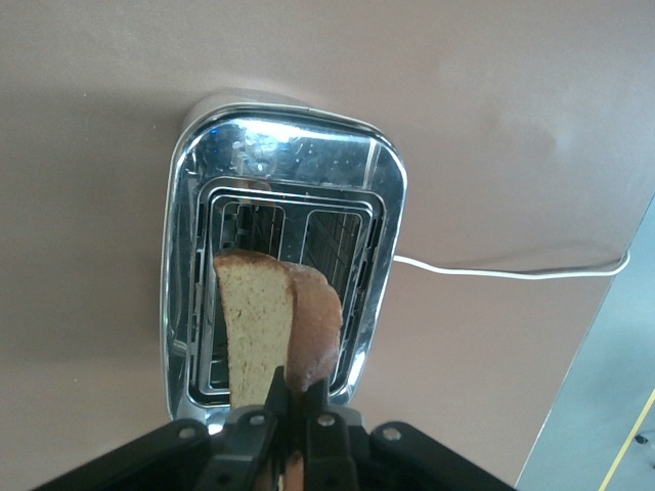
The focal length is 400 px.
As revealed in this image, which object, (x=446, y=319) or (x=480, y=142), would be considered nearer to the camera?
(x=480, y=142)

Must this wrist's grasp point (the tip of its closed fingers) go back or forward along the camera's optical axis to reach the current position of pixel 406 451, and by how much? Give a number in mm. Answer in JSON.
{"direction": "back", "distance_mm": 62}

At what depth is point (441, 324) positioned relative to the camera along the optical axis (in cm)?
57.3

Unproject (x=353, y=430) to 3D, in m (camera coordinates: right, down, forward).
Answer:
(0.007, 0.055, 0.119)

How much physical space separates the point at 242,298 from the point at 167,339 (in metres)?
0.101

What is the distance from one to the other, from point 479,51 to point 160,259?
1.355 ft

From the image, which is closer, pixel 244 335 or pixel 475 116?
pixel 244 335

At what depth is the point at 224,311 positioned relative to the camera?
0.208 meters

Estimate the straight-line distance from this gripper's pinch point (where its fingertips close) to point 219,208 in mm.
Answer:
123

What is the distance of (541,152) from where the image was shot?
0.509m

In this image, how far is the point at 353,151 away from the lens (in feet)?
0.804

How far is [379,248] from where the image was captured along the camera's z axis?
0.279 metres

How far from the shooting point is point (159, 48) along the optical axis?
34.5cm

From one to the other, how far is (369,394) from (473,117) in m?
0.404

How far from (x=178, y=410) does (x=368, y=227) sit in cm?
18.7

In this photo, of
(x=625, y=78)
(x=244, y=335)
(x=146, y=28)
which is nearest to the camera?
(x=244, y=335)

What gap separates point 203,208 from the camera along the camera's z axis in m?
0.234

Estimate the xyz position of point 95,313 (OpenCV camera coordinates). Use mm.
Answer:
(-249, 71, 418)

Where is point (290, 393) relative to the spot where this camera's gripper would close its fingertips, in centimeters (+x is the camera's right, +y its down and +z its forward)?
(-0.3, -0.8, -2.4)

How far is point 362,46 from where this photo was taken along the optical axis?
395mm

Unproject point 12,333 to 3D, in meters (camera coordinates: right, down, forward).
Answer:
(-0.324, 0.089, 0.400)

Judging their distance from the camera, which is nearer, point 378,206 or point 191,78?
point 378,206

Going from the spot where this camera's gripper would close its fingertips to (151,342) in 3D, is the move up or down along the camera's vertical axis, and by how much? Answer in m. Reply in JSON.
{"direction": "down", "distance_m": 0.049}

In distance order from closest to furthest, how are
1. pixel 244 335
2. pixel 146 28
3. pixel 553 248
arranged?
pixel 244 335 → pixel 146 28 → pixel 553 248

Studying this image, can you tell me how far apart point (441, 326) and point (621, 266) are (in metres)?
0.330

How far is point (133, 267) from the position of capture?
411 mm

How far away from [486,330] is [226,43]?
0.521 metres
